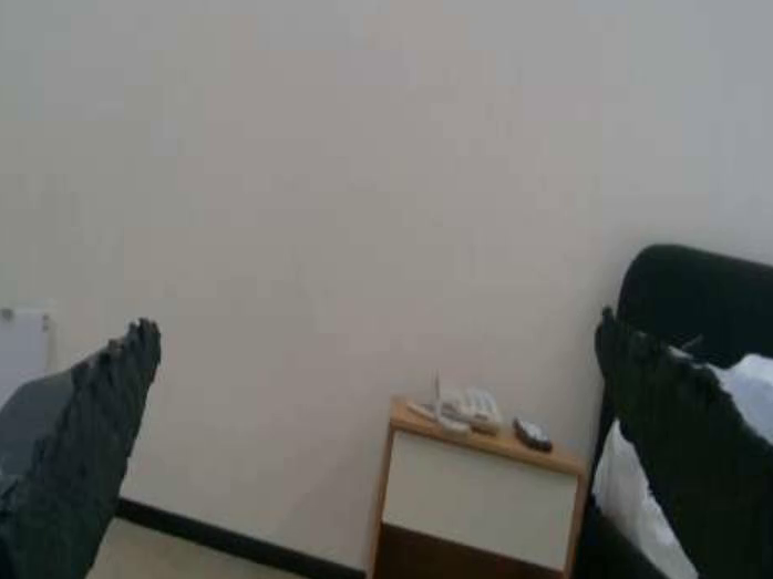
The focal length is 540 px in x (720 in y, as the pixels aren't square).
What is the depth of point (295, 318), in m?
1.453
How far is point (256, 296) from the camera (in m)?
1.465
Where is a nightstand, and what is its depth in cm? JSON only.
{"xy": [478, 512], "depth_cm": 105.7}
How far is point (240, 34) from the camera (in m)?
1.440
